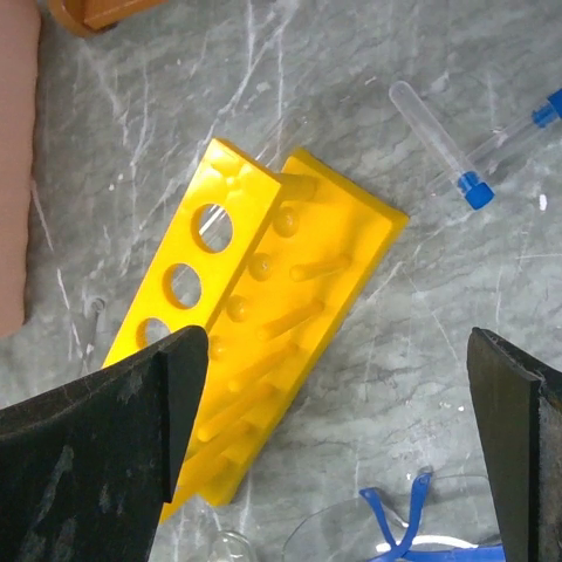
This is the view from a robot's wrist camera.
**How far from the camera would you say the yellow holed rack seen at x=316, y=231 is? Round it. Spell it out.**
Twenty-nine centimetres

**Is the yellow holed rack right of the gripper or left of it?**
Left

